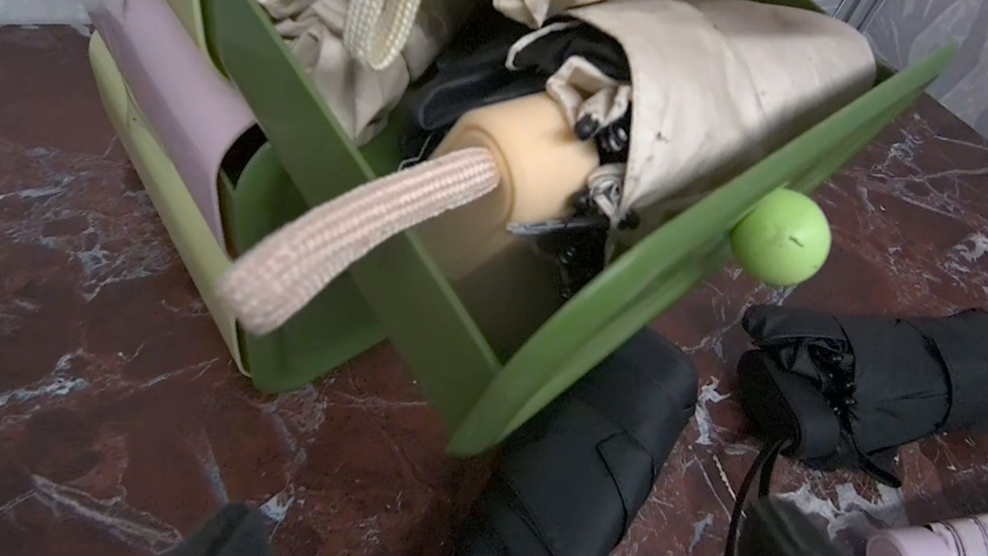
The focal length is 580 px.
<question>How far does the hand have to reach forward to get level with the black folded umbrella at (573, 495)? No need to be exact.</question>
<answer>9 cm</answer>
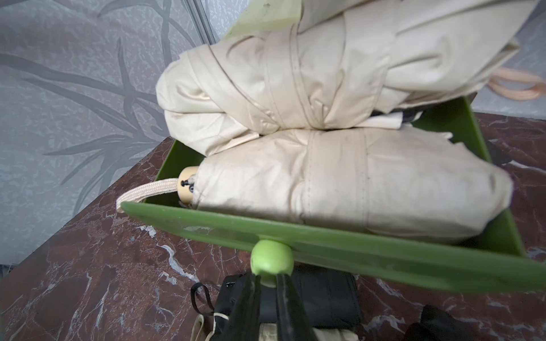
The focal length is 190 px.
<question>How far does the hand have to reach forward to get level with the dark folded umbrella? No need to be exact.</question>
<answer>6 cm</answer>
